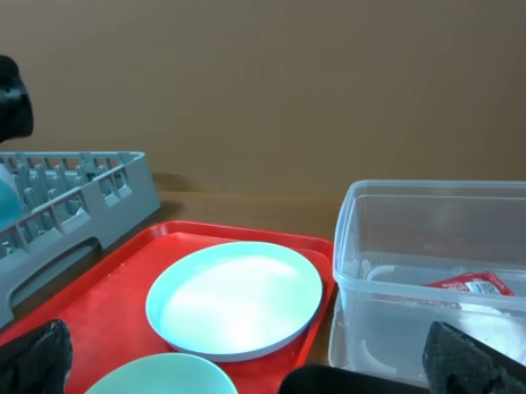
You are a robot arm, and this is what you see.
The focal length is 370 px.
Measured against the claw, the red tray seen at column 98, row 304 lies left.
Measured against the claw, the bowl seen at column 166, row 380 lies left.
The fingertips would come level with the bowl seen at column 166, row 380 after a forward move of 12.4 cm.
The up/down move of the end effector in its own frame that lines it up with the bowl seen at column 166, row 380 is 16.6 cm down.
